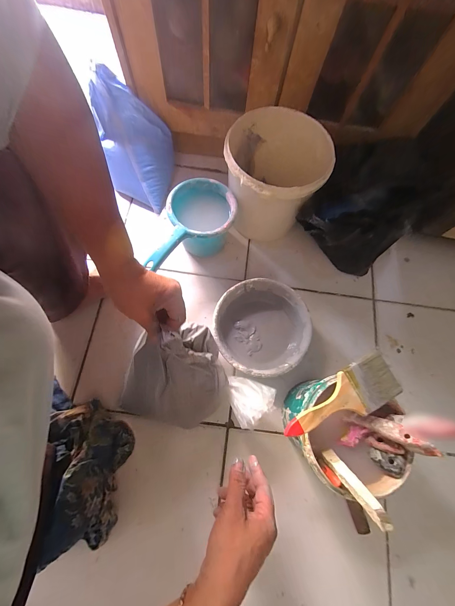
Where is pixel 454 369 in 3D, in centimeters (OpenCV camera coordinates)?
(51.4, 15.1, 54.2)

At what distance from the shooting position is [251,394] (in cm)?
41.4

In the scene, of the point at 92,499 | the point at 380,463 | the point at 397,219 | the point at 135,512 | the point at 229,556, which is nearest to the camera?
the point at 229,556

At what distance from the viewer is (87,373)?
493 millimetres

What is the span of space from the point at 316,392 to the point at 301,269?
32.5 centimetres

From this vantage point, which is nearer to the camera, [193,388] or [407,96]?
[193,388]

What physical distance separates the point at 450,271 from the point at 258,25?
66.3 cm

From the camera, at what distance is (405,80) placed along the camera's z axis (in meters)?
0.48

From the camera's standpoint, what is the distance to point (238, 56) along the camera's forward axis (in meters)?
0.53

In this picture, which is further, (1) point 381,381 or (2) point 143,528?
(2) point 143,528

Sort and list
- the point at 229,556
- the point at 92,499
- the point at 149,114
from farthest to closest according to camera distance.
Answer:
the point at 149,114 > the point at 92,499 > the point at 229,556

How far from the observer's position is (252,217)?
524 mm

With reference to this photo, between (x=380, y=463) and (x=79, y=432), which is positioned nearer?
(x=380, y=463)

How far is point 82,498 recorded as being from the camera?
1.312ft

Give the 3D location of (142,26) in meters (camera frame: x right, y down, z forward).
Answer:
(-0.151, -0.490, 0.424)

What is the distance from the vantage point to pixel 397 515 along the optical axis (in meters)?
0.45

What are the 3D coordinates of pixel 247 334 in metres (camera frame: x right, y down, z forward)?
(0.044, 0.070, 0.525)

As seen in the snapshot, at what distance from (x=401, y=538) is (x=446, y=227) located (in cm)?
62.3

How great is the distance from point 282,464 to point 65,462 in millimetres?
395

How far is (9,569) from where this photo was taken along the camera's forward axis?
0.17m

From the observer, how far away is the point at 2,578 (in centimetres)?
16.9

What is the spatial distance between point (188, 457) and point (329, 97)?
93.2 centimetres

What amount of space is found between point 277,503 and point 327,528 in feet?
0.32
